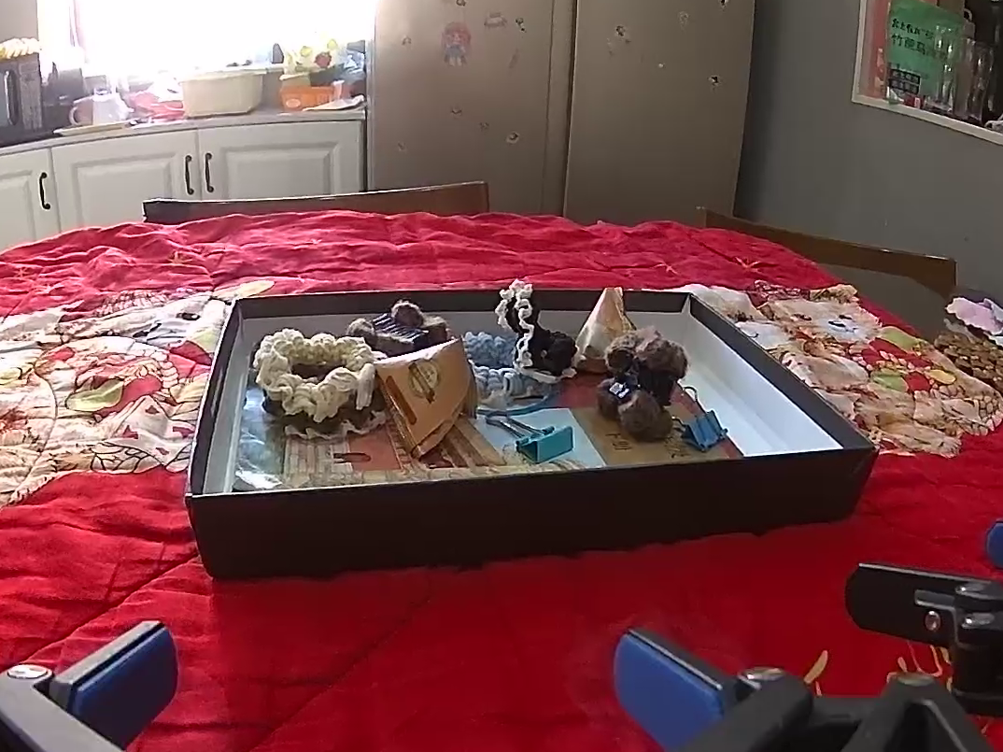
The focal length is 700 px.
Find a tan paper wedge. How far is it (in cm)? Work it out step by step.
Pixel: (430, 392)
Endpoints: (416, 352), (444, 438)
Size in pixels = √((444 − 416)² + (438 − 352)²) = 90 px
Physical size ≈ 4.4 cm
Depth = focal length × physical size ÷ size in pixels = 700 × 4.4 ÷ 90 = 34.2 cm
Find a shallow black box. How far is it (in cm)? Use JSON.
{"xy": [524, 514], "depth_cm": 27.3}
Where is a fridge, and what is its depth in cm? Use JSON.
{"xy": [561, 37], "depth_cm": 132.9}
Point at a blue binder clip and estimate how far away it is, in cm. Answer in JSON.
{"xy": [706, 432], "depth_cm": 35.5}
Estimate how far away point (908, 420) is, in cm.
40.3
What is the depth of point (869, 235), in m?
1.154
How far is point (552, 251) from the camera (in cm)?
66.9
